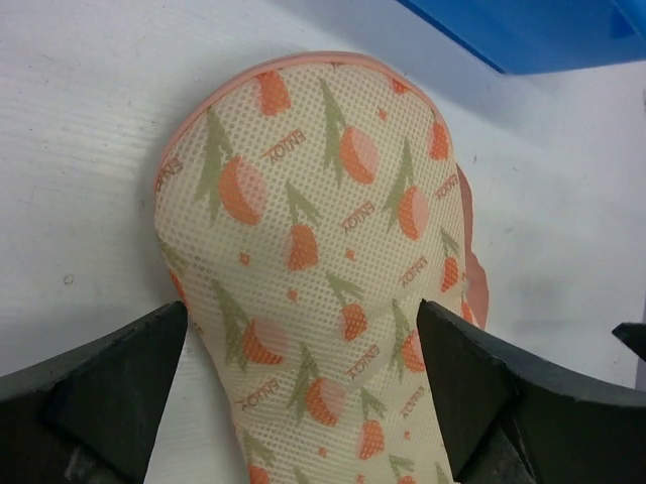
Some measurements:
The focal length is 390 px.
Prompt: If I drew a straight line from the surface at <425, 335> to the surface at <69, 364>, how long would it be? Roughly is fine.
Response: 11 cm

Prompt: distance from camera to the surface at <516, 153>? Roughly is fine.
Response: 36 cm

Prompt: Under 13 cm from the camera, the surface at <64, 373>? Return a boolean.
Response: true

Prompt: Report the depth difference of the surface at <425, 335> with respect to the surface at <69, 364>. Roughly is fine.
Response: 6 cm

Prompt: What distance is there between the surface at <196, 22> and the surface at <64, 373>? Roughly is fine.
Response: 18 cm

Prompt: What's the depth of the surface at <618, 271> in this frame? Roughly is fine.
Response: 52 cm

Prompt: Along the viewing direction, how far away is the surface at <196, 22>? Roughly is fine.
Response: 19 cm

